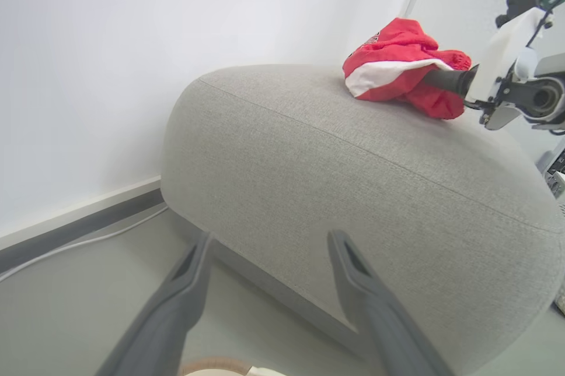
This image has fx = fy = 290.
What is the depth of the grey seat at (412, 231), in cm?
36.0
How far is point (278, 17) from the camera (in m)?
0.689
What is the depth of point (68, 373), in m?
0.349
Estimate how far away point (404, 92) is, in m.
0.366
